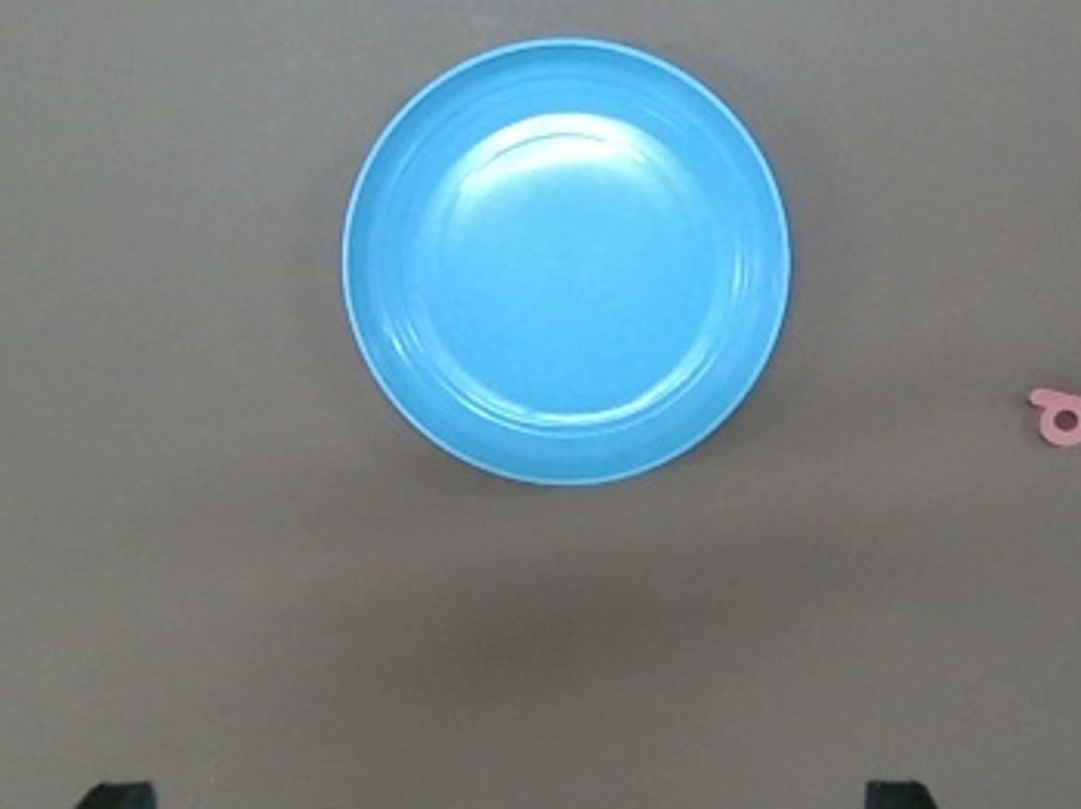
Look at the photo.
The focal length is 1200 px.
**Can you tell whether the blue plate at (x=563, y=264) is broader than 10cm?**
Yes

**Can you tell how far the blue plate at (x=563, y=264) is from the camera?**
54.7cm

